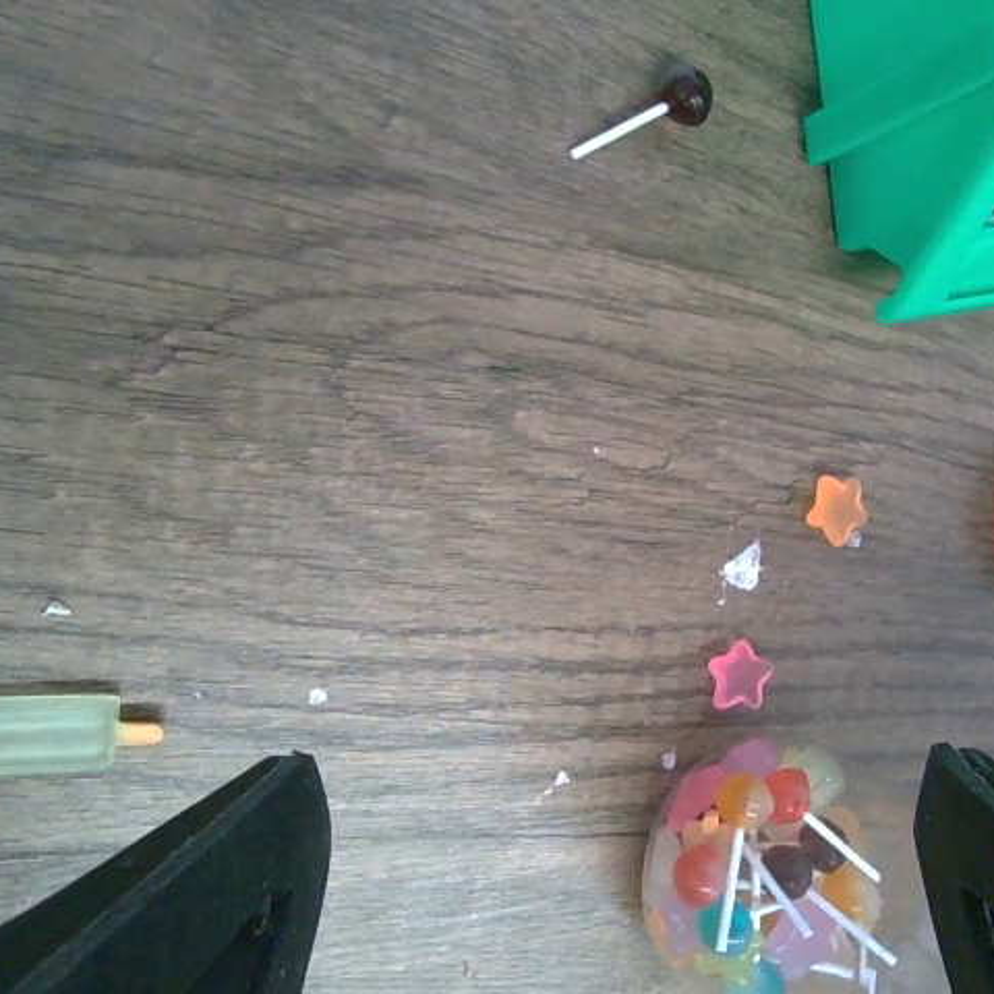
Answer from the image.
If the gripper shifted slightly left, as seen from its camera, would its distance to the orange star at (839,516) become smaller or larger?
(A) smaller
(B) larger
B
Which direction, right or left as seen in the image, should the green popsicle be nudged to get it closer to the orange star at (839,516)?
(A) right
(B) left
A
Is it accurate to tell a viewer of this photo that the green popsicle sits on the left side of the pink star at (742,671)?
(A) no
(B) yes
B
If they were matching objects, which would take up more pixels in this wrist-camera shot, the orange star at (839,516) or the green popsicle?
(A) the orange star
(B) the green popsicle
B
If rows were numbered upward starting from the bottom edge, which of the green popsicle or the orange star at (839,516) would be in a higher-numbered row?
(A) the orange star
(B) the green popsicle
A
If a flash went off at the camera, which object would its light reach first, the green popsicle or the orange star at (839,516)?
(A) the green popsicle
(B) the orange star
A
